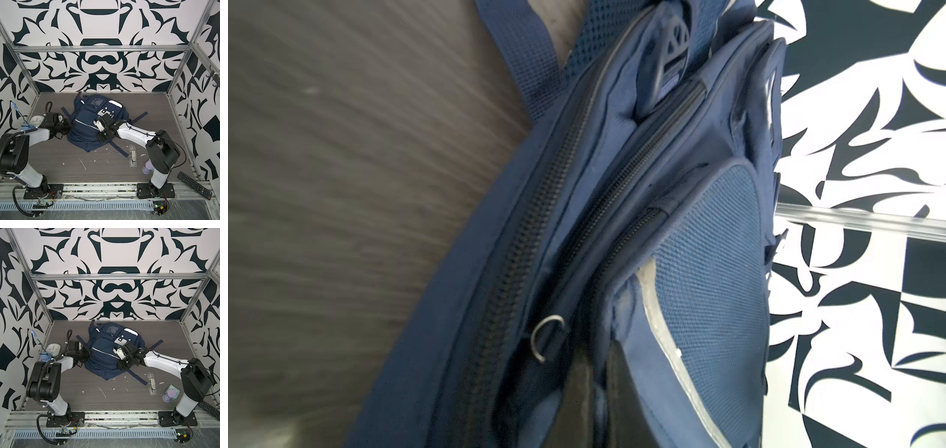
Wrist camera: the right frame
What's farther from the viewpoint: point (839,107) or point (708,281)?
Point (839,107)
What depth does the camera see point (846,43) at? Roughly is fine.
0.34 m
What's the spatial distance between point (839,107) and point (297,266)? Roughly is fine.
0.64 m
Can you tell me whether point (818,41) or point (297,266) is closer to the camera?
Point (297,266)
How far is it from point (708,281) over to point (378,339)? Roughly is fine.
0.15 m
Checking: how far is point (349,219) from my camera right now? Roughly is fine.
0.08 m
